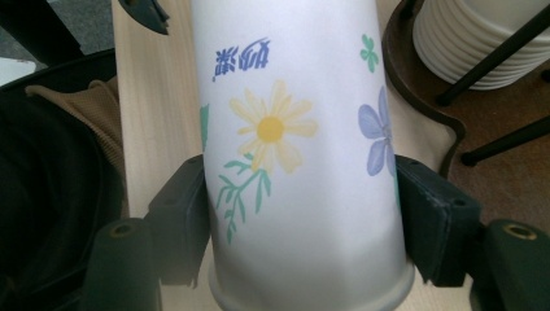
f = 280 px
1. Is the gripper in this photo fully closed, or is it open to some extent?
Partly open, around an object
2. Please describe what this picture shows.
A white, cup-like object decorated with flowers and Chinese characters is positioned between two dark gripper jaws, with a light wooden surface and a stack of white rims behind it.
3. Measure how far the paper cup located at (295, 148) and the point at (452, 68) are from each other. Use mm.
149
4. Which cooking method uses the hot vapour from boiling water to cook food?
Steaming
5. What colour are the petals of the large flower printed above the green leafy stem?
Yellow
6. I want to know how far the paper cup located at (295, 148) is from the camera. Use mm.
56
